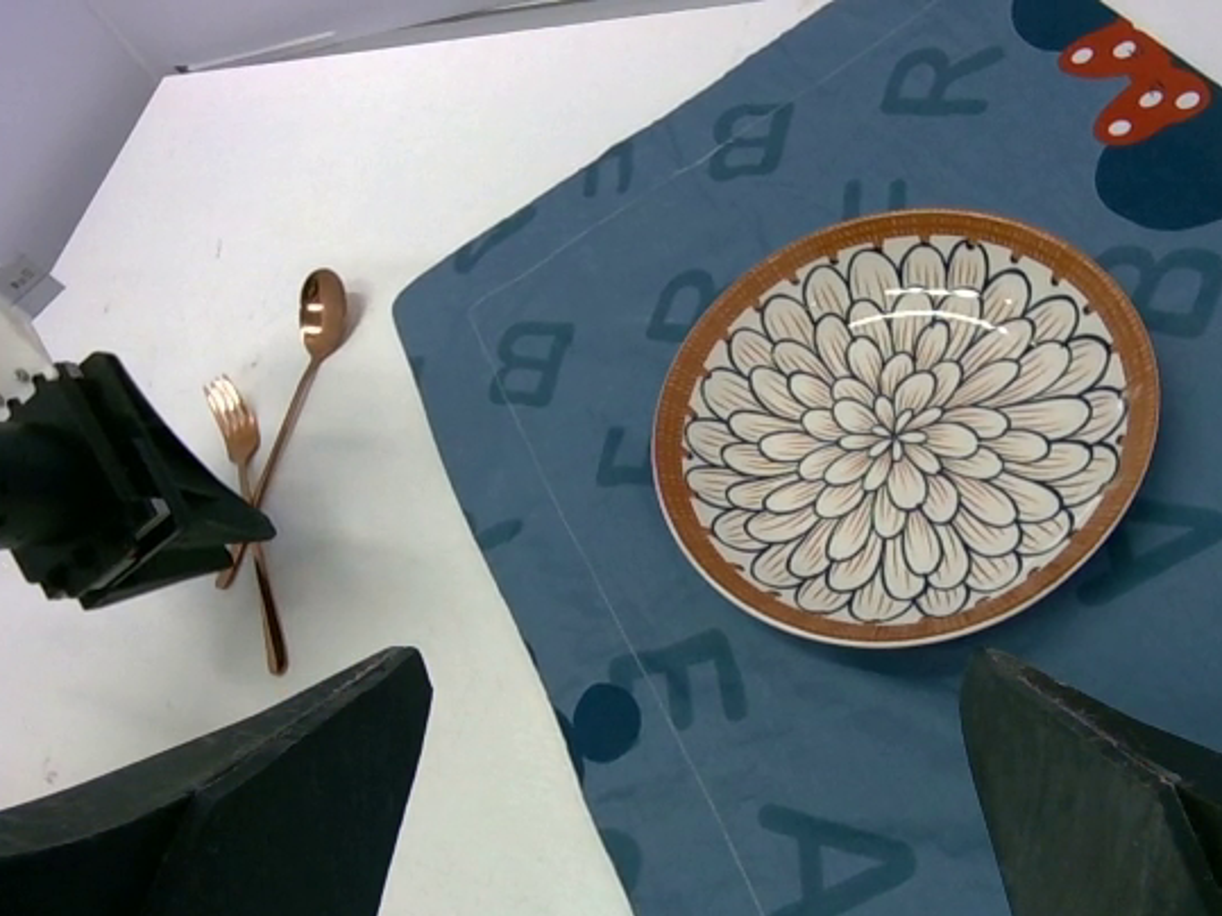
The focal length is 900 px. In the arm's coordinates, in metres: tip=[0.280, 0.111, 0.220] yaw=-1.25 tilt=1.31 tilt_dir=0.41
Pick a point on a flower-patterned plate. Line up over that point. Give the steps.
Flower-patterned plate: at (905, 420)
Going straight down, the gripper lands at: (892, 828)
Gap right in the picture ≈ 0.024 m
Gap up in the picture ≈ 0.170 m
Picture right, in the arm's axes = (cos(yaw), sin(yaw)) = (cos(-1.25), sin(-1.25)) = (0.315, -0.949)
Picture up, in the arm's axes = (-sin(yaw), cos(yaw)) = (0.949, 0.315)
Move = gap right × picture right + gap up × picture up = 0.024 × (0.315, -0.949) + 0.170 × (0.949, 0.315) = (0.169, 0.031) m
Target = tip + move = (0.280, 0.111) + (0.169, 0.031) = (0.449, 0.142) m
Distance to move = √(0.169² + 0.031²) = 0.172 m
Lined up before the move (within 0.02 m)? 0.172 ≥ 0.02, so no
